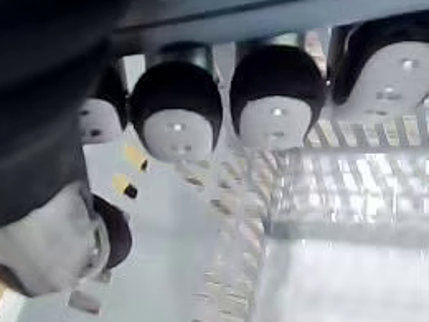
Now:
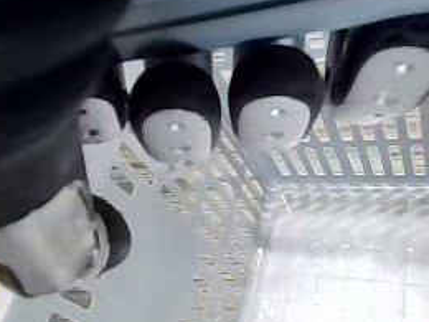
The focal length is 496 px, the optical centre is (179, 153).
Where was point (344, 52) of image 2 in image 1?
on the gripper
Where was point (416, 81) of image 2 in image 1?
on the gripper
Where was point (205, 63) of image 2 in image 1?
on the gripper
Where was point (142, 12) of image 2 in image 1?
on the gripper
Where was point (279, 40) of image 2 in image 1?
on the gripper
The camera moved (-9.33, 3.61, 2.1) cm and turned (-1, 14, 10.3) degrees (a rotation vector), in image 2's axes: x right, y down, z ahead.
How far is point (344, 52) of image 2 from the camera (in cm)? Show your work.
In image 1: it moves with the camera, so can't triangulate
Estimated depth ~ 8.1 cm
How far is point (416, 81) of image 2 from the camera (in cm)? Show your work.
In image 1: it moves with the camera, so can't triangulate
Estimated depth ~ 8.0 cm
